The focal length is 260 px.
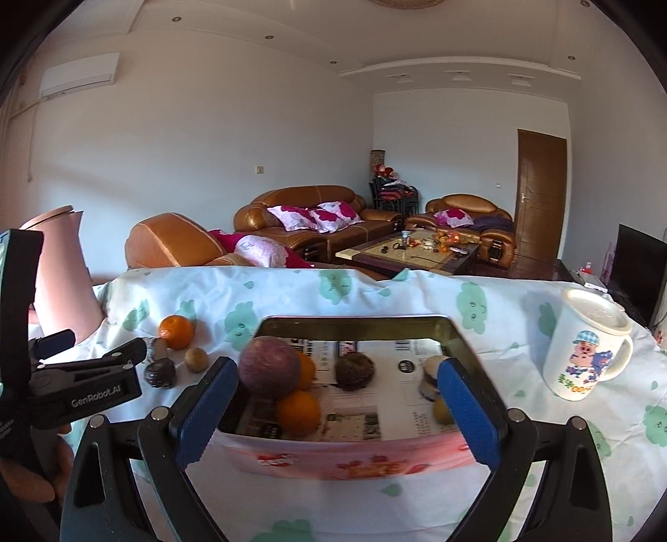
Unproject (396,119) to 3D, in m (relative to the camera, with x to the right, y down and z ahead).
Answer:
(1.086, -3.053, 3.851)

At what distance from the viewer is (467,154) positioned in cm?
341.0

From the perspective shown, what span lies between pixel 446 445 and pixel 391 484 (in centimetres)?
5.1

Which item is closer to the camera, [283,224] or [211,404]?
[211,404]

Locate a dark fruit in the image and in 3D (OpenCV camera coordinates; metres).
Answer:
(354, 370), at (0.017, 0.075, 0.222)

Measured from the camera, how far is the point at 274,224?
2.448 m

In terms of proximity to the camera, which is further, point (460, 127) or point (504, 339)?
point (460, 127)

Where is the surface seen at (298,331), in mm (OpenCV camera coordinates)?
(-41, 48, 273)

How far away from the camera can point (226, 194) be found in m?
2.413

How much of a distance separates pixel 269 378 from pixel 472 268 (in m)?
2.293

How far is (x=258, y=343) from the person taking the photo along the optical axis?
0.585 feet

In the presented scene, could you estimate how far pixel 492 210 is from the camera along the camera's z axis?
317.5cm

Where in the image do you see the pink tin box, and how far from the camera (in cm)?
(354,457), 12.8 cm

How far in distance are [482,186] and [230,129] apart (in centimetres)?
373.3

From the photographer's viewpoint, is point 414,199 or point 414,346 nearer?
point 414,346

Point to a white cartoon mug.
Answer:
[588, 350]

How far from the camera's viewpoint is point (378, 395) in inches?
8.60

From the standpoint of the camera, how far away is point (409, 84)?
3.278 meters

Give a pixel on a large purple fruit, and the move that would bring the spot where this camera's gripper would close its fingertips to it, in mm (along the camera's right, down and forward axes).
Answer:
(269, 372), offset (-47, 22, 36)

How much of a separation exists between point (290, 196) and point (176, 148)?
1418 mm

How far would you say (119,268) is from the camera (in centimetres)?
166.7
